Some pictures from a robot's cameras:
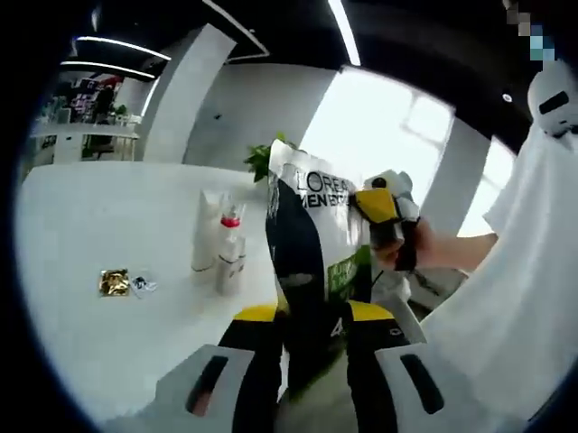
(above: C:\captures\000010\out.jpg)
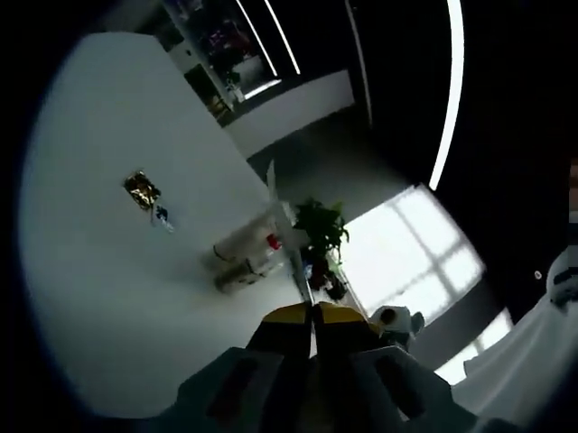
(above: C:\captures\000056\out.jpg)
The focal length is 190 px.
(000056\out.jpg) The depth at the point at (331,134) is 3.35 meters.
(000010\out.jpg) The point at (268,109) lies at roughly 2.41 meters from the camera.
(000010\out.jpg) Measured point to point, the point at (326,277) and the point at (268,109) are 2.91 meters apart.
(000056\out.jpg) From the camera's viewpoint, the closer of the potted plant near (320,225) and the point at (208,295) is the point at (208,295).
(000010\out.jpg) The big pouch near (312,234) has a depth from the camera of 0.10 meters.
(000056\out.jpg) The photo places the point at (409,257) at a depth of 2.15 meters.
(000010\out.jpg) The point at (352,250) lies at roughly 0.12 meters from the camera.
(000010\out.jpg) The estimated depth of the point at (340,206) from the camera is 0.12 meters.
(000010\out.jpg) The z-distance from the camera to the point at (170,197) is 0.56 meters.
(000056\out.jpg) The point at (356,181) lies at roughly 2.80 meters from the camera.
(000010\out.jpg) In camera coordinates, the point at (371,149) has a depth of 2.13 meters.
